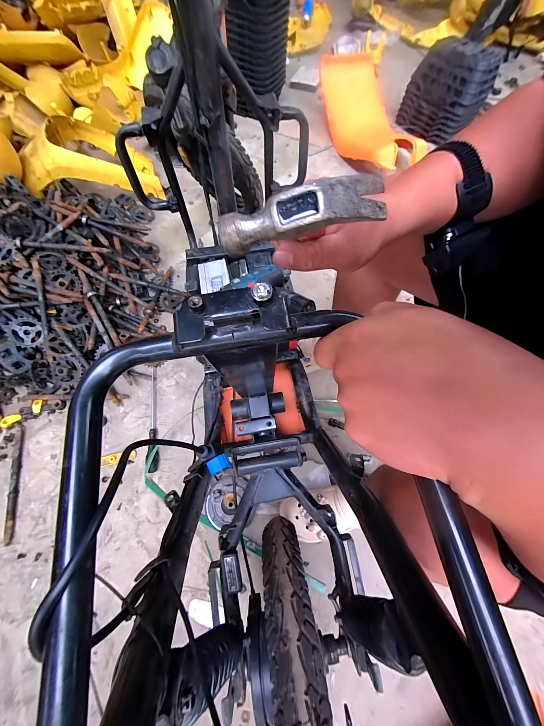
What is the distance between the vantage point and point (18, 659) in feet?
1.830

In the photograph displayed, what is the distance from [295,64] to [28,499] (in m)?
2.706

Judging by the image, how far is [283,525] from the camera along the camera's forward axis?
44.7 centimetres

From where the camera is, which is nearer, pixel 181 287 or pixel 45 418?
pixel 45 418

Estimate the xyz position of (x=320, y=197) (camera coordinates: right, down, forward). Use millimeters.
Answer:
(26, -90, 139)

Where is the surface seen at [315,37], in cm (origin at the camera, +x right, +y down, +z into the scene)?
(30.4, -226.3, 178.6)

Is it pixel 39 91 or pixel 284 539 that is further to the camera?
pixel 39 91

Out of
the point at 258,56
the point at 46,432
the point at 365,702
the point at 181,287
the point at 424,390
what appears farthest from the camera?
the point at 258,56

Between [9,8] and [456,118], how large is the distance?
2.088 meters

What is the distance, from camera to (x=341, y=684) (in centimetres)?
54.2

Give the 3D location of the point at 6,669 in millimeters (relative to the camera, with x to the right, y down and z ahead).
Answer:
(-573, 661, 554)

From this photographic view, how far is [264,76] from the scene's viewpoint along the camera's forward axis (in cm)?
119.0

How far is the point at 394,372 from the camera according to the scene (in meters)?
0.129

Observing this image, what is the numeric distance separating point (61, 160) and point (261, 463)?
1239 mm

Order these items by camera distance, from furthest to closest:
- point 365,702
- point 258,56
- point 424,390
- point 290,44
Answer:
point 290,44, point 258,56, point 365,702, point 424,390

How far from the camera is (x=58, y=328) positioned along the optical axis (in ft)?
2.454

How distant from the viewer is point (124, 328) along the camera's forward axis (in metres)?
0.799

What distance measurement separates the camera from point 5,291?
704mm

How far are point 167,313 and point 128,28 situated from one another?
5.390 ft

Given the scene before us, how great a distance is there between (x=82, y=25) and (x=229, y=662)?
7.917 feet

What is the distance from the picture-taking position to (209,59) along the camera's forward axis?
0.367 m

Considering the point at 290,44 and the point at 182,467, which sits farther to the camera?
the point at 290,44

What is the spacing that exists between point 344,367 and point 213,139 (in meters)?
0.510
